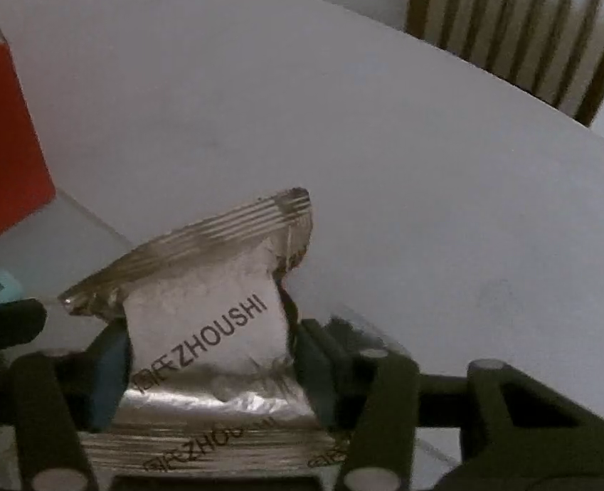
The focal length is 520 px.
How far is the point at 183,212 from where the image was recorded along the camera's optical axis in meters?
0.291

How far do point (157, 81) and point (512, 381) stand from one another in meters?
0.341

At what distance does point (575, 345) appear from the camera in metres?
0.261

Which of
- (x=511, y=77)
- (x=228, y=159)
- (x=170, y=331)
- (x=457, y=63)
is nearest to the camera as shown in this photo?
(x=170, y=331)

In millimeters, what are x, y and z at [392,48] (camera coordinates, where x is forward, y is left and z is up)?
(412, -78, 159)

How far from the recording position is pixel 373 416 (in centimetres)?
7.7

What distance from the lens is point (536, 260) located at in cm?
29.4

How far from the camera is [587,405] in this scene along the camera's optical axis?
9.46 inches

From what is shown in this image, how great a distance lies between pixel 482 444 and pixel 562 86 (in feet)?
3.352

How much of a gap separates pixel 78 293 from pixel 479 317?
203mm

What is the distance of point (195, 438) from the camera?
125 mm

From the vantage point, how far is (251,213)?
162 millimetres

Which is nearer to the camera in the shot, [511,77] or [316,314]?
[316,314]

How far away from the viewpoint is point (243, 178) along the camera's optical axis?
31.1cm

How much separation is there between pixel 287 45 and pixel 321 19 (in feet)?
0.186

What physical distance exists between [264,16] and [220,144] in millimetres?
171

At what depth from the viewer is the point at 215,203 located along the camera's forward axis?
0.297 m

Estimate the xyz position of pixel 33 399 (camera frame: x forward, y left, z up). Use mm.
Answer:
(73, 41, -25)

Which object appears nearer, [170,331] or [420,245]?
[170,331]

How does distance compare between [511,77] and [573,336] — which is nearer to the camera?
[573,336]

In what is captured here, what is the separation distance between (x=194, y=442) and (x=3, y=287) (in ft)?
0.356

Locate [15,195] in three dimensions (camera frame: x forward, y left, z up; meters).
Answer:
(0.255, 0.153, 0.026)

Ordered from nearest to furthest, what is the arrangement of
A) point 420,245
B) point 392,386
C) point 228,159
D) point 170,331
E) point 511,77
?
point 392,386
point 170,331
point 420,245
point 228,159
point 511,77
